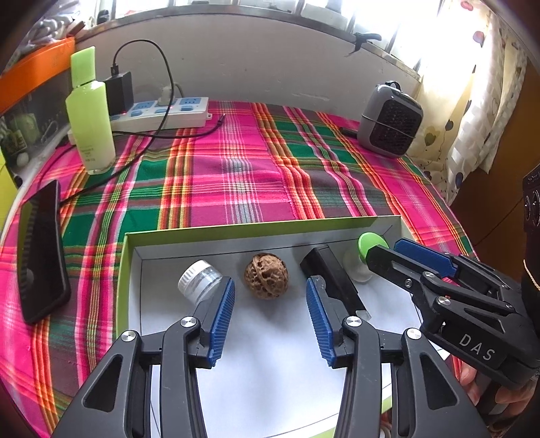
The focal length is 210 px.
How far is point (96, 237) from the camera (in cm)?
14.0
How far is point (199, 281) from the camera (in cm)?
11.8
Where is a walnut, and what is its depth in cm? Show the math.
Location: (266, 276)
Endpoints: (266, 253), (266, 299)
Size in pixels = 299 - 253 = 46 px
Real size ~ 3.0 cm
Distance from the camera = focal length * real size / size in pixels = 210 * 3.0 / 46 = 13.7 cm
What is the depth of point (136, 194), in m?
0.175
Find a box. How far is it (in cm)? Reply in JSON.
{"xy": [189, 232], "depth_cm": 12.9}
